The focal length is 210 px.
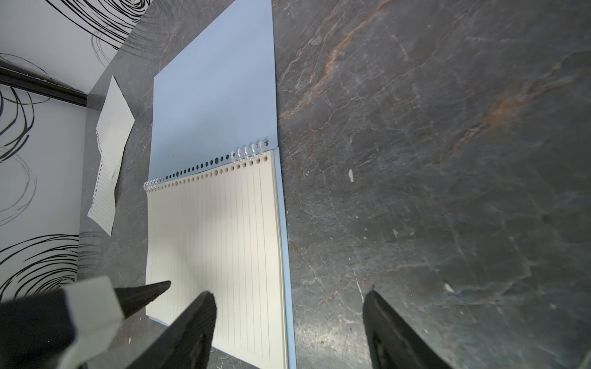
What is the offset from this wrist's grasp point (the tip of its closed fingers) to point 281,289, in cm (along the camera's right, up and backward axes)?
(-0.7, -3.5, -8.2)

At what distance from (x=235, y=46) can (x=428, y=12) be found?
19.1 centimetres

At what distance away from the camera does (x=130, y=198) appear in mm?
382

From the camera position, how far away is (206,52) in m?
0.271

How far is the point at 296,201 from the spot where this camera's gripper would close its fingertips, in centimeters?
8.9

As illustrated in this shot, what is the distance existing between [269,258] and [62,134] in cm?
82.7

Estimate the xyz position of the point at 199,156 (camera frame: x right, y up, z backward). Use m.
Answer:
(-0.114, 0.031, -0.263)

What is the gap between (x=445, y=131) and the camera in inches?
4.77

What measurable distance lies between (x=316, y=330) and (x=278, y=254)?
60 millimetres

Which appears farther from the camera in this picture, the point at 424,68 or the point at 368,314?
the point at 424,68

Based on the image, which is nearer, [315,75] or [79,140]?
[315,75]

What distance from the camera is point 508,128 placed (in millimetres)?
106

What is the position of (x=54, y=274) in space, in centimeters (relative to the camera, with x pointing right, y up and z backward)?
(-64.6, -23.4, -56.6)

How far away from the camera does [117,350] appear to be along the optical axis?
366mm

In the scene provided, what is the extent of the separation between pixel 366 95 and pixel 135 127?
42.8cm

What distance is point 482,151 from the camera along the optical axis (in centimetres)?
11.1

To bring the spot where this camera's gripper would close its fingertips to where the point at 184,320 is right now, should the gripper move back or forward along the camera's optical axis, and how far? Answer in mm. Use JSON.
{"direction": "back", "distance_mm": 21}

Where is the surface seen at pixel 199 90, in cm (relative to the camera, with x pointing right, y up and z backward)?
(-11.8, 11.5, -27.4)

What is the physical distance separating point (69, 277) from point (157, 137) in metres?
0.581

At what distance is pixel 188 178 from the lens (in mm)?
274

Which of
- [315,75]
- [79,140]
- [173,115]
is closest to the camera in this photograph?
[315,75]

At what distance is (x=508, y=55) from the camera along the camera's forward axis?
108 mm

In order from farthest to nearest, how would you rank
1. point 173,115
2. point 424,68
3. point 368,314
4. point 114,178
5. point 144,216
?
point 114,178 → point 144,216 → point 173,115 → point 424,68 → point 368,314

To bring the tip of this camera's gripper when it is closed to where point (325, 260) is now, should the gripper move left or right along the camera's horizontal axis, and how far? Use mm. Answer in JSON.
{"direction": "right", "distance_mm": 27}

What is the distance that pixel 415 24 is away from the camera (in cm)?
13.5

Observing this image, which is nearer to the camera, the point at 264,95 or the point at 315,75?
the point at 315,75

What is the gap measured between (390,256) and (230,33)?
0.273m
